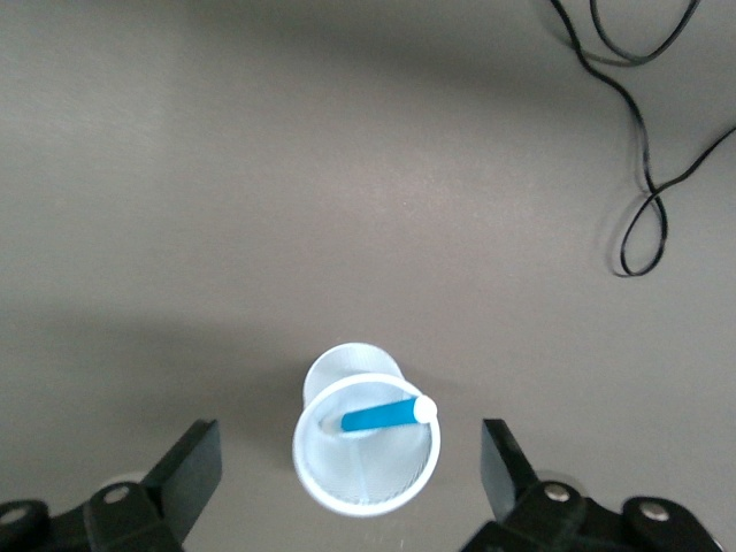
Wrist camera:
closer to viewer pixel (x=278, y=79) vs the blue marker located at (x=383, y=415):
blue marker located at (x=383, y=415)
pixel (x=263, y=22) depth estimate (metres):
0.334
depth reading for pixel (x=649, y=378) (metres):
0.395
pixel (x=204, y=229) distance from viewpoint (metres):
0.342
